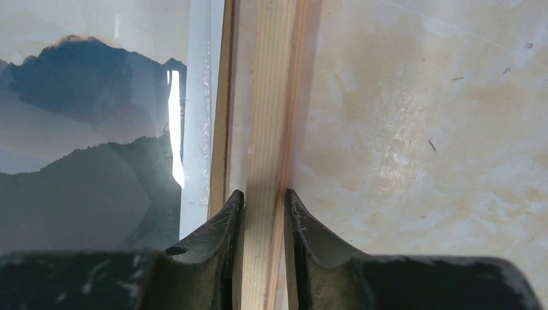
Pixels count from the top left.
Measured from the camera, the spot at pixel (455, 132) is 13 cm away.
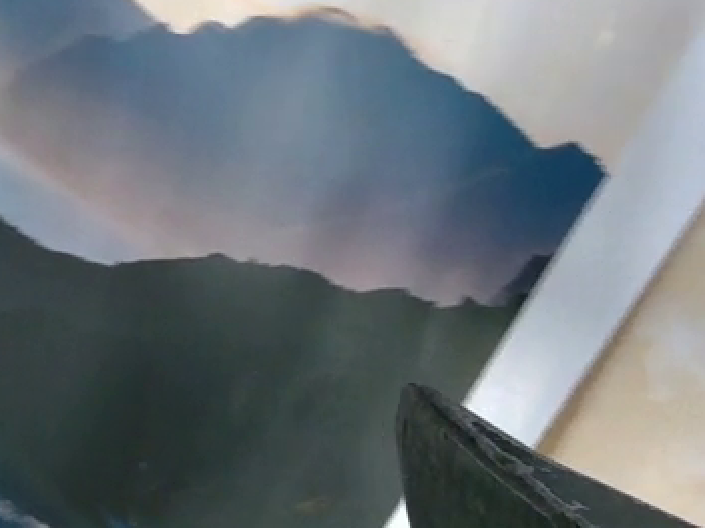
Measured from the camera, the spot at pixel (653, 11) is 16 cm away.
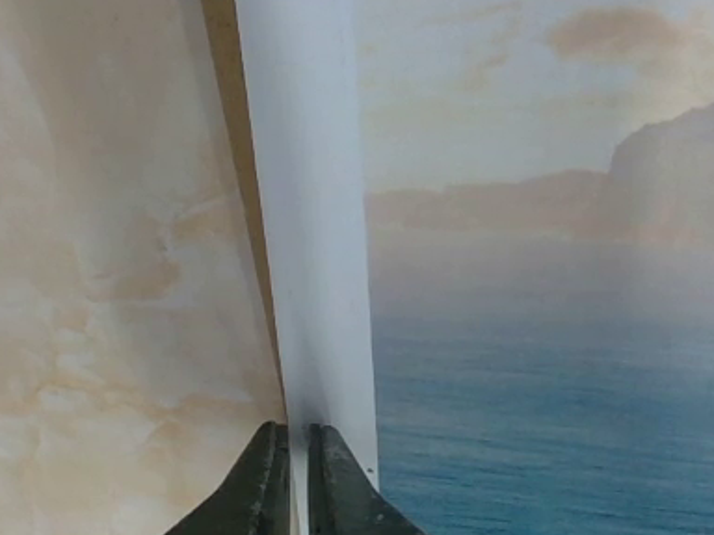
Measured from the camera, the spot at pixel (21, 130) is 14 cm away.
